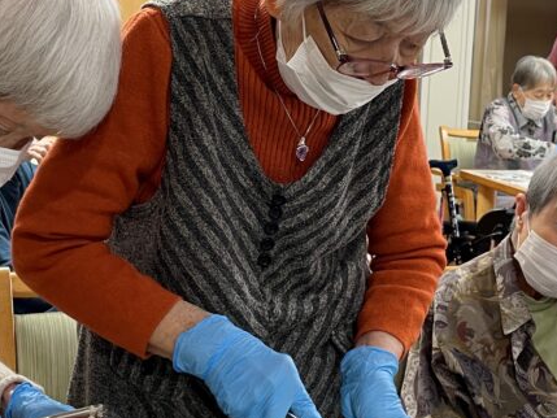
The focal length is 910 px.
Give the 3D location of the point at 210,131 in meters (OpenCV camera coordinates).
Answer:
(-0.08, -0.09, 1.07)

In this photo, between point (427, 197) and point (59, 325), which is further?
point (59, 325)

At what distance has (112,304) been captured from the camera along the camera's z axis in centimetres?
102

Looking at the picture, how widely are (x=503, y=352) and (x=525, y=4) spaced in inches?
353

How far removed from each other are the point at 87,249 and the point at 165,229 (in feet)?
0.34

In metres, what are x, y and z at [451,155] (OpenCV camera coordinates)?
(0.99, -0.31, 5.19)

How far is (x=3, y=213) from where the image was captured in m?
2.46

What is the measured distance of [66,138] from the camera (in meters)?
1.03

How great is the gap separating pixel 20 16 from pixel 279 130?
35cm

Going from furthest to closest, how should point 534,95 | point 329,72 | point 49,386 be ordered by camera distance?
point 534,95 > point 49,386 > point 329,72

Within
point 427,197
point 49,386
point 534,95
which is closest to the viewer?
point 427,197

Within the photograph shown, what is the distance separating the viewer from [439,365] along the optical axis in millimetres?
1739

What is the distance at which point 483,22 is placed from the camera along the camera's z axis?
773 cm

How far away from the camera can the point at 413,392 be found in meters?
1.74

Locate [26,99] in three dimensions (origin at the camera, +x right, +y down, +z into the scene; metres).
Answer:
(-0.26, -0.11, 0.94)

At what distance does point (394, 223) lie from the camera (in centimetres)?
123

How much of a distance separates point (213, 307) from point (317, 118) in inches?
10.4

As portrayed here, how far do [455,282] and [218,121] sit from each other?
0.90 metres

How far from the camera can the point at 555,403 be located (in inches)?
68.3

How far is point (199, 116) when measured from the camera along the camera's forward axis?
106cm

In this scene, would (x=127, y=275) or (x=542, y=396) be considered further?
(x=542, y=396)

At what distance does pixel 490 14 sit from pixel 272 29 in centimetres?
769

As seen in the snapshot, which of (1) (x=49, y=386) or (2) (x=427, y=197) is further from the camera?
(1) (x=49, y=386)
